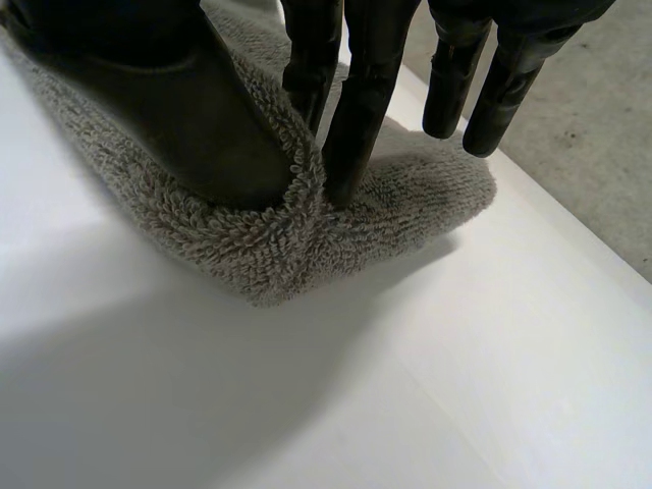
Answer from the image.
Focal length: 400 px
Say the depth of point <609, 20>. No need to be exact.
Close to 52 centimeters.

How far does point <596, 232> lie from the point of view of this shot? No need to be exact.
I'd say 57 centimeters.

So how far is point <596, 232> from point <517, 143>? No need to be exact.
About 17 centimeters, straight-line.

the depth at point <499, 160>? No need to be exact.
Its depth is about 57 centimeters.

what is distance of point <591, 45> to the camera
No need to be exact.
Around 53 centimeters.

